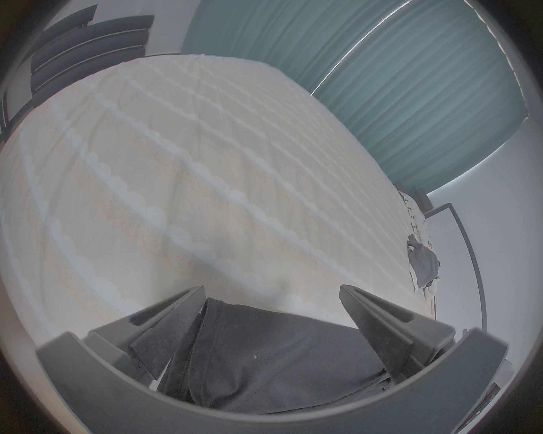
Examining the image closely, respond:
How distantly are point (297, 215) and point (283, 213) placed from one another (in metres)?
0.026

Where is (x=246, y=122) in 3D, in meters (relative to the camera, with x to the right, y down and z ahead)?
(-0.047, -0.188, 0.259)

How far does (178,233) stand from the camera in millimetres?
124

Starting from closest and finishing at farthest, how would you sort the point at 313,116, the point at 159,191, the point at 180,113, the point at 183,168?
1. the point at 159,191
2. the point at 183,168
3. the point at 180,113
4. the point at 313,116

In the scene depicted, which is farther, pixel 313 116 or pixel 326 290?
pixel 313 116

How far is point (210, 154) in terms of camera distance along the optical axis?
18.0cm

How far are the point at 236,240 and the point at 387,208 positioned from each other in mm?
717

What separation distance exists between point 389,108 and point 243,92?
4.601 feet

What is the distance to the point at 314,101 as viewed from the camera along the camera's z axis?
2.517 feet

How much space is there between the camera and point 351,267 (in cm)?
24.6

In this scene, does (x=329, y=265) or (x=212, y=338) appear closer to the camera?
(x=212, y=338)

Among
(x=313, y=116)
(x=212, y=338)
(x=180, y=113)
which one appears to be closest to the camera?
(x=212, y=338)

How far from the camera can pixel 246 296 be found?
134mm

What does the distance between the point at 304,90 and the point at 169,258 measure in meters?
1.172

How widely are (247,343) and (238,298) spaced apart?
0.043 metres

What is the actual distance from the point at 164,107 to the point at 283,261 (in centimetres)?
29.9

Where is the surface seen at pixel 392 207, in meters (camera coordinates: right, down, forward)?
(0.673, -0.052, 0.665)

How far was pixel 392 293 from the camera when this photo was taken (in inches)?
12.43

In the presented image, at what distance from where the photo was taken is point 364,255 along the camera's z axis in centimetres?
29.0

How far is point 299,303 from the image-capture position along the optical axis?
0.162m

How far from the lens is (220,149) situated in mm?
193

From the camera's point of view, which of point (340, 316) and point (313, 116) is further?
point (313, 116)

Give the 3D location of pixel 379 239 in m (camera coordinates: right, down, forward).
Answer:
(0.329, 0.066, 0.378)
